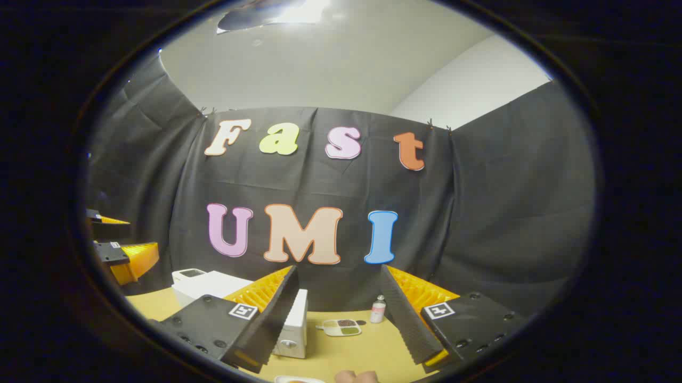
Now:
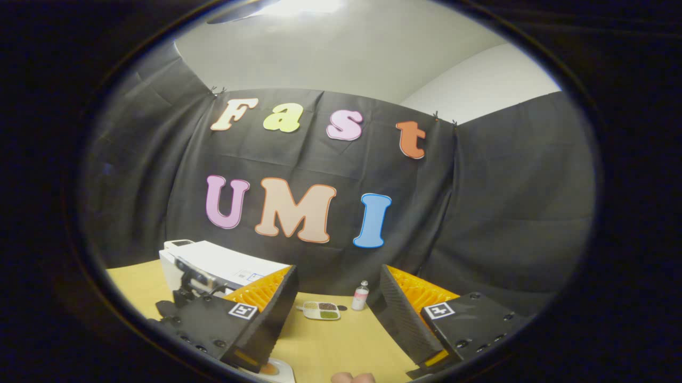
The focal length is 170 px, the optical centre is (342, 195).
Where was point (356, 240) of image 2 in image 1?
[367, 258]
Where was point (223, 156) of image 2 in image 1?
[221, 183]
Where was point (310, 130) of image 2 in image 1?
[308, 150]
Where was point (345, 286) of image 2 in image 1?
[361, 301]
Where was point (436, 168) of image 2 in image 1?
[436, 178]
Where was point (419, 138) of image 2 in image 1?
[417, 149]
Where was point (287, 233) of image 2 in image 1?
[298, 257]
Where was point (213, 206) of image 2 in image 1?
[217, 235]
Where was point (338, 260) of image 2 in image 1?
[350, 278]
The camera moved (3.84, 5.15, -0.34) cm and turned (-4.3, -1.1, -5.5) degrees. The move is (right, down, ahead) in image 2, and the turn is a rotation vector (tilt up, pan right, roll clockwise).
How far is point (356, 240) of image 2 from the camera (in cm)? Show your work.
Match in image 1: (367, 258)
Lens distortion: too large to triangulate
Estimated depth ≈ 80.6 cm
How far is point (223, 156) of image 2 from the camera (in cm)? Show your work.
Match in image 1: (221, 183)
Lens distortion: too large to triangulate
Estimated depth ≈ 75.2 cm
